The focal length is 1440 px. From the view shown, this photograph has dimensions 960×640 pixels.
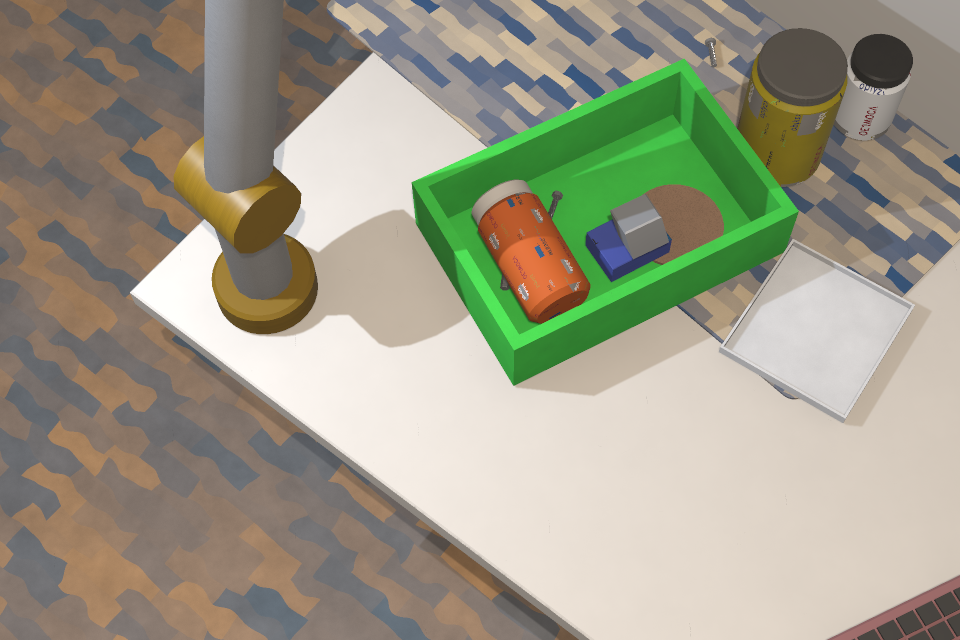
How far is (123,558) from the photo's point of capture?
2228 millimetres

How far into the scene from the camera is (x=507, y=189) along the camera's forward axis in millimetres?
1348

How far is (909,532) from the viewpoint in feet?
4.169

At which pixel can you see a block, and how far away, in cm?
[639,226], 132.2 cm

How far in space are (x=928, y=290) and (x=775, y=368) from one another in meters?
0.176

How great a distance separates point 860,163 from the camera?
1.446 meters

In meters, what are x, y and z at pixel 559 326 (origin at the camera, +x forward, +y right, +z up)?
(1.282, 0.071, -0.006)

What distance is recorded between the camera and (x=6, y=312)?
2429 mm

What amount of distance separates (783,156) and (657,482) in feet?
1.116

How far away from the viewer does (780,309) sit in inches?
53.85

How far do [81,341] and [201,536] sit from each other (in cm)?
41.1

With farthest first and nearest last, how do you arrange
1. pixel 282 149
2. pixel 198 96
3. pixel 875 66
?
pixel 198 96 > pixel 282 149 > pixel 875 66

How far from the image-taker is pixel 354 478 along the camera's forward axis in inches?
89.89

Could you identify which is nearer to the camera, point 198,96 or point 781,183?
point 781,183

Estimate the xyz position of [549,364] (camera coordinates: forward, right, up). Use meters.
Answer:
(1.338, 0.064, -0.041)

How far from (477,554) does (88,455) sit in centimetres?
121.2

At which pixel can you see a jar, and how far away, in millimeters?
[530, 251], 1322 millimeters

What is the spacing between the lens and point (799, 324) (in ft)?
4.462

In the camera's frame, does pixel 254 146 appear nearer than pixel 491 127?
Yes
